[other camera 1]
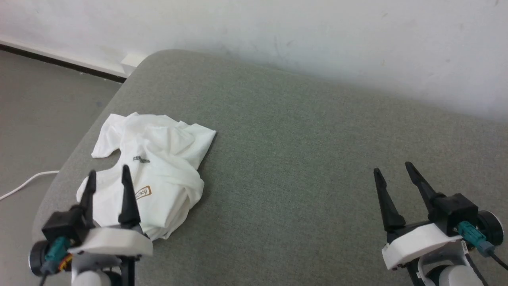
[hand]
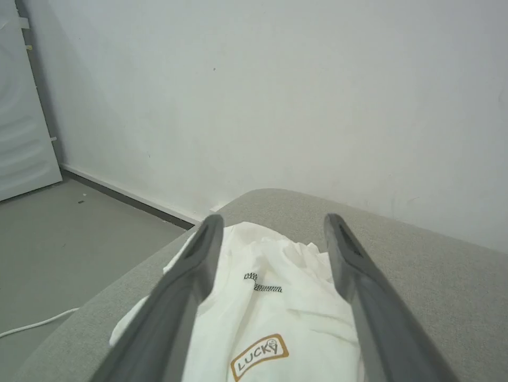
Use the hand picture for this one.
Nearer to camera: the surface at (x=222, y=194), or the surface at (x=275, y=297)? The surface at (x=275, y=297)
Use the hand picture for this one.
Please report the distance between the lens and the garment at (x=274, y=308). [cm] Approximately 20.2 centimetres
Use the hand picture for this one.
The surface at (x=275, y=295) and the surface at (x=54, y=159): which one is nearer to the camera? The surface at (x=275, y=295)
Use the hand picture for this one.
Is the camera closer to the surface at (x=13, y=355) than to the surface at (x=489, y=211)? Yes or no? No
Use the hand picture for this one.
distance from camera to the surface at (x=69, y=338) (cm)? Approximately 23.9 centimetres
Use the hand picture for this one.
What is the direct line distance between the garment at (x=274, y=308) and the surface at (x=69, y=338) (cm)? Approximately 18.3 centimetres
